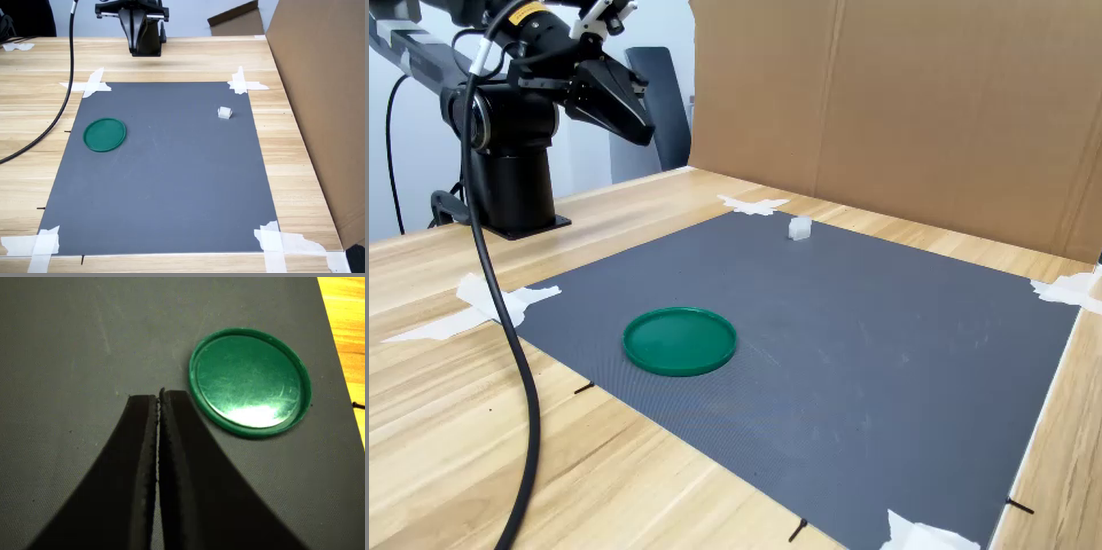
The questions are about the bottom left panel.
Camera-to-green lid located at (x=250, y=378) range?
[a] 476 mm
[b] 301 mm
b
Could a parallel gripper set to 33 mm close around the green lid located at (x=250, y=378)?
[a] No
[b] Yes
a
